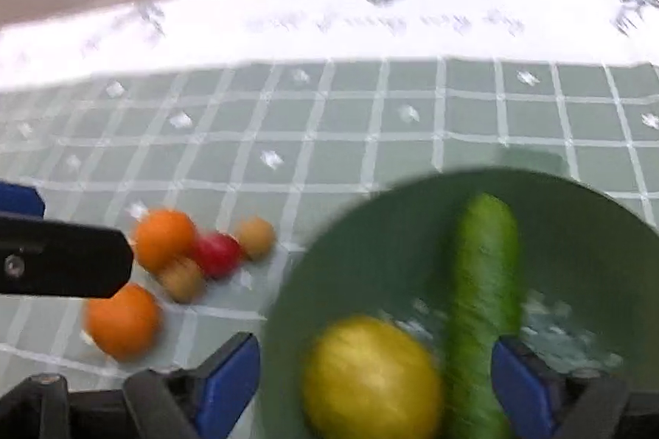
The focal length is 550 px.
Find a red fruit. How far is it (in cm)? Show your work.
Position in the image: (215, 250)
Edge pixels: (199, 236), (234, 271)
Span in the image = sqrt((234 - 199)^2 + (271 - 236)^2) = 49 px
Real span ≈ 3.0 cm
Distance from the camera = focal length * real span / span in the image = 550 * 3.0 / 49 = 33.7 cm
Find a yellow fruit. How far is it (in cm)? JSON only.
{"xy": [371, 384], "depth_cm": 22.1}
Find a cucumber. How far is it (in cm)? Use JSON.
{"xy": [486, 267], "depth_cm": 25.2}
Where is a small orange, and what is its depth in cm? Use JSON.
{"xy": [121, 323], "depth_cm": 28.6}
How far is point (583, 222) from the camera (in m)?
0.258
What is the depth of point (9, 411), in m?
0.066
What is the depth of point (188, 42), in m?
0.519
